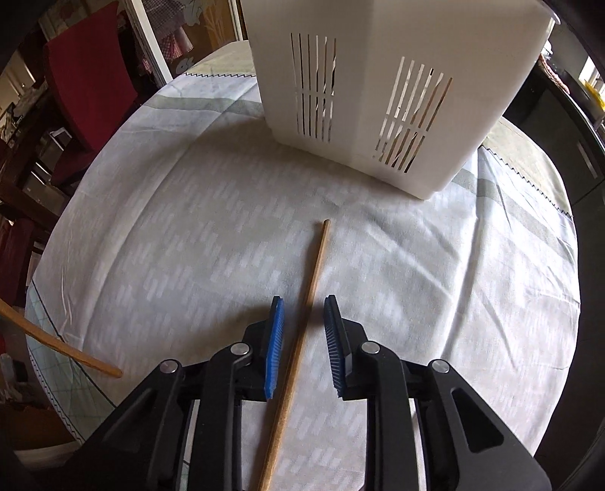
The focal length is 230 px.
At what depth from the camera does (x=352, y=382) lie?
65 mm

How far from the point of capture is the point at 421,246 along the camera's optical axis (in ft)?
0.450

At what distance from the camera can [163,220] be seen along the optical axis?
15.2 cm

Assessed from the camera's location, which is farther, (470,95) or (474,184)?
(474,184)

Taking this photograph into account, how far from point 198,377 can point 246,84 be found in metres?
0.267

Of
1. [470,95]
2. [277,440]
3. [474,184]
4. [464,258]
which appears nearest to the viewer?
[470,95]

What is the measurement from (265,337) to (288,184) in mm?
105

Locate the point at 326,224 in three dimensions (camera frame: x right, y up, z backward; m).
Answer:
(0.016, 0.015, -0.141)

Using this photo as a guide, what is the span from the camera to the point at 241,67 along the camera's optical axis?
22.2 cm

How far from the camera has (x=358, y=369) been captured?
0.229ft

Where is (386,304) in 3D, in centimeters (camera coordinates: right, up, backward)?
(5.0, -3.2, -12.7)

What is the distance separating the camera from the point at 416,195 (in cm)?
14.7

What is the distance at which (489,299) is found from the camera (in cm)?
12.2

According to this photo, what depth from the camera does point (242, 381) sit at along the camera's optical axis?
0.066 m

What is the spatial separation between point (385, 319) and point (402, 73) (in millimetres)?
128

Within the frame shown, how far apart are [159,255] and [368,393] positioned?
5.93 inches

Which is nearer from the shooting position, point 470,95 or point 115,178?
point 470,95
